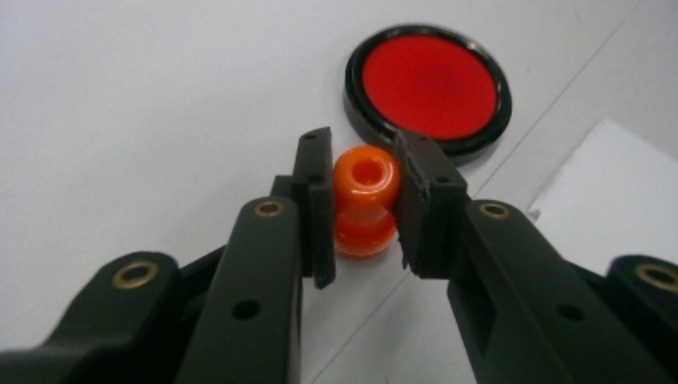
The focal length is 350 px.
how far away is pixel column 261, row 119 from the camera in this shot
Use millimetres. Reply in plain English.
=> The distance from the camera to pixel column 261, row 119 comes out to 135 mm.
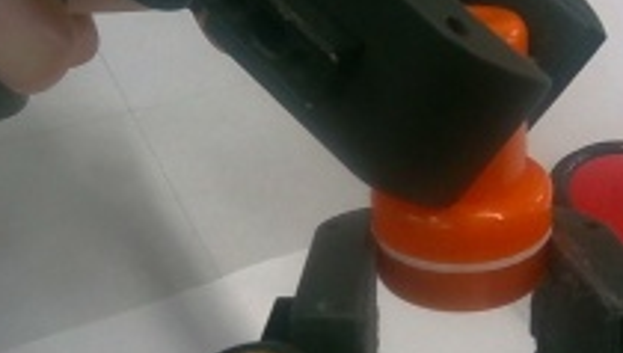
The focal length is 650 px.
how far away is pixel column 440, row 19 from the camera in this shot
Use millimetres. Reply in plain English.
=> The distance from the camera to pixel column 440, row 19 comes out to 68 mm.
